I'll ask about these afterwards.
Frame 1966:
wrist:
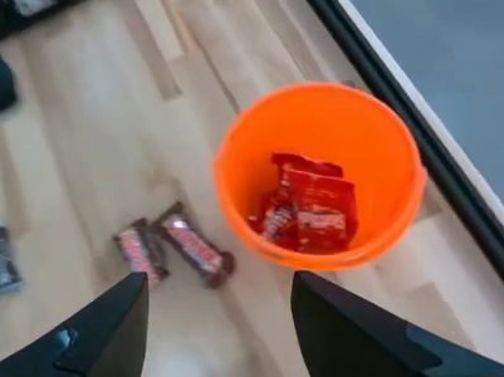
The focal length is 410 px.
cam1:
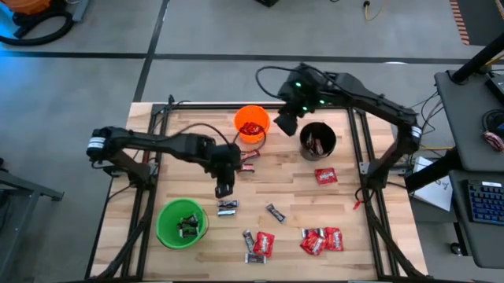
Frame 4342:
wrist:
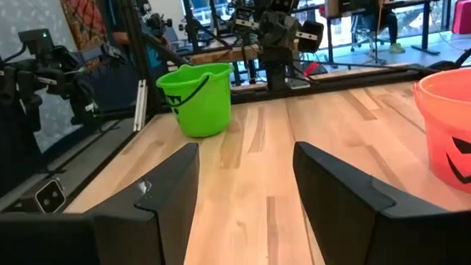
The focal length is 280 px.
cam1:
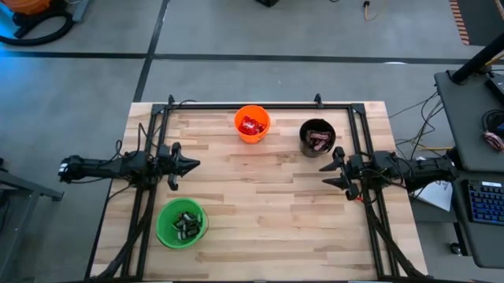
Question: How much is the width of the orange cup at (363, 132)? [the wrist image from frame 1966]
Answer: 148 millimetres.

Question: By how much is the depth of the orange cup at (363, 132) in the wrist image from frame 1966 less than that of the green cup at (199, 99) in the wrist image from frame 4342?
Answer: 202 millimetres.

